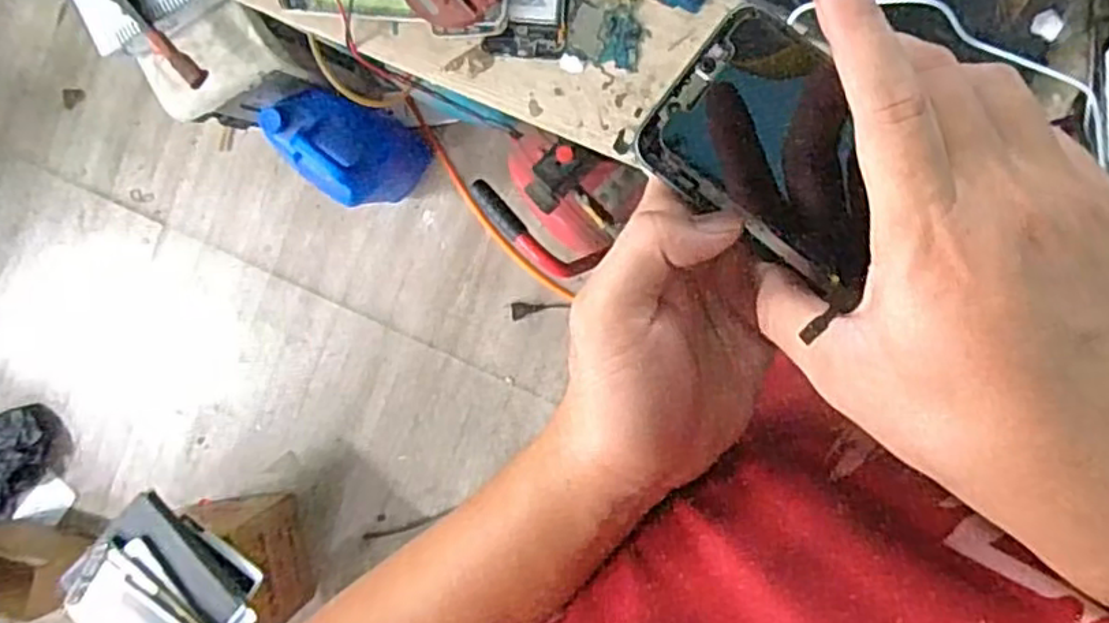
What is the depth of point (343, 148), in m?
1.287
